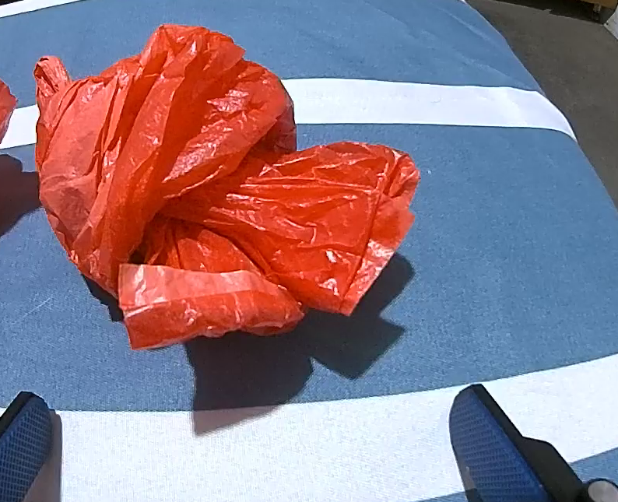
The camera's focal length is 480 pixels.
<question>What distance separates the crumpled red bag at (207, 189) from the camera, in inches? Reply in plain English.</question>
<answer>Its depth is about 3.9 inches.</answer>
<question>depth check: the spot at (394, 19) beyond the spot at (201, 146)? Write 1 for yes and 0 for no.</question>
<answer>1</answer>
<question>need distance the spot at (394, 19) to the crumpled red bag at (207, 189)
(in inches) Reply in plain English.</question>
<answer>That's roughly 7.6 inches.</answer>
